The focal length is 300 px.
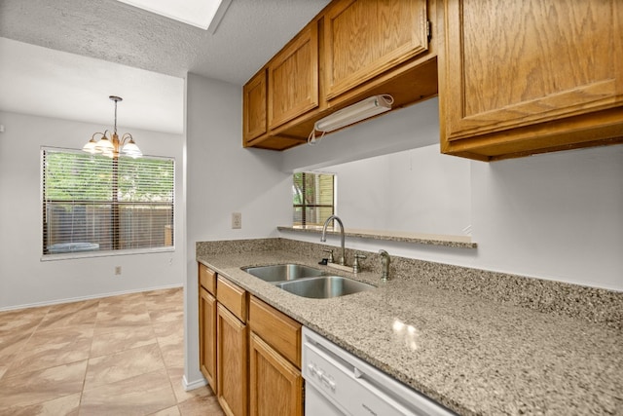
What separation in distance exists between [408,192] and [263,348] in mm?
4722

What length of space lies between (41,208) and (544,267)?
5016 mm

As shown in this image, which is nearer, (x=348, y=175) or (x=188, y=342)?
(x=188, y=342)

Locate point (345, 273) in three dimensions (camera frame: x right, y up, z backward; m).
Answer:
(0.18, -0.36, -1.65)

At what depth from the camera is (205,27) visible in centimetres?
166

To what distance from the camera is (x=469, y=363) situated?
68 centimetres

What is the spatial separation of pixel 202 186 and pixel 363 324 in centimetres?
171

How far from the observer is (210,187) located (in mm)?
2270

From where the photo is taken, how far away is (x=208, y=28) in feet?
5.44

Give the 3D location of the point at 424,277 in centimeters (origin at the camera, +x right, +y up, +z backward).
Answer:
(52, -32, -139)

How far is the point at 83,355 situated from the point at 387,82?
314 cm

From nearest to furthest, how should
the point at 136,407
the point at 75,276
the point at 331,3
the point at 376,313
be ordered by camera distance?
the point at 376,313
the point at 331,3
the point at 136,407
the point at 75,276

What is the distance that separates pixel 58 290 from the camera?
388 centimetres

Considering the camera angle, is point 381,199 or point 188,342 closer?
point 188,342

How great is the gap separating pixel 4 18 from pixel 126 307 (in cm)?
321

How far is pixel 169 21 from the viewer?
1604 millimetres

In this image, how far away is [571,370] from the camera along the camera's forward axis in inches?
25.6

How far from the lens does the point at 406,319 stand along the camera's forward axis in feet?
3.16

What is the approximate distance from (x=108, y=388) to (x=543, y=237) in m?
2.68

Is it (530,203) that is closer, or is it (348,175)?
(530,203)

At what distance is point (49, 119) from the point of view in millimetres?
3809

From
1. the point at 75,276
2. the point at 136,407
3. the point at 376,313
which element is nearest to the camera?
the point at 376,313

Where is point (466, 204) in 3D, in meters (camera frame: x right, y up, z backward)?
(2.39, 0.06, -4.63)
